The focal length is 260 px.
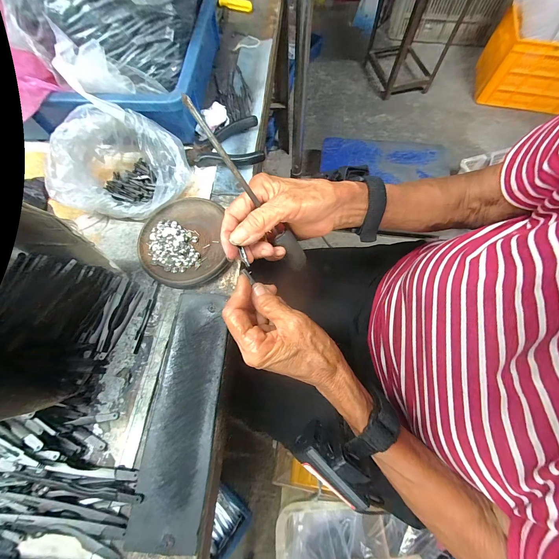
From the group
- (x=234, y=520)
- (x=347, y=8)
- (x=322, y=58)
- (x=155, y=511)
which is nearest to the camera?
(x=155, y=511)

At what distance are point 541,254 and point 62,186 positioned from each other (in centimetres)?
44.9

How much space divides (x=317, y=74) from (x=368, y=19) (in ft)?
1.51

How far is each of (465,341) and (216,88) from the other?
491 millimetres

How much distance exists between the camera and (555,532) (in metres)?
0.16

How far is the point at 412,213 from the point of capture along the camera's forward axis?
0.941 ft

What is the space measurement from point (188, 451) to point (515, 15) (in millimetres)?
1895

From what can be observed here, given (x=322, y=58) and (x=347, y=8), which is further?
(x=347, y=8)

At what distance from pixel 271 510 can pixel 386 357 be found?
27.95 inches

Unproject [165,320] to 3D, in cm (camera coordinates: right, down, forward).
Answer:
(-12.5, 4.5, 28.1)

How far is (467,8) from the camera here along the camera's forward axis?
1260mm

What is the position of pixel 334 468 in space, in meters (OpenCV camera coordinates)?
(0.045, 0.154, 0.208)

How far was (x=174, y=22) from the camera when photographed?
32.8cm

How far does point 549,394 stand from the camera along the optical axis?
6.36 inches

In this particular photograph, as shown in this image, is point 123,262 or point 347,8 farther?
point 347,8

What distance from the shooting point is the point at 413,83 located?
4.211 feet

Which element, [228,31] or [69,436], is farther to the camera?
[228,31]

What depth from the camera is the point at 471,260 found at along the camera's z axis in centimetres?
23.3

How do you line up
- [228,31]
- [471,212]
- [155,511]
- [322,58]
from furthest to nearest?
[322,58] > [228,31] > [471,212] > [155,511]

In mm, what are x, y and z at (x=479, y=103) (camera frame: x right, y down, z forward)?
(991, -870, 1268)

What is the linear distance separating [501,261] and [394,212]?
0.11m

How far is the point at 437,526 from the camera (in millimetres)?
201

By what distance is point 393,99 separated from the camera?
4.242ft
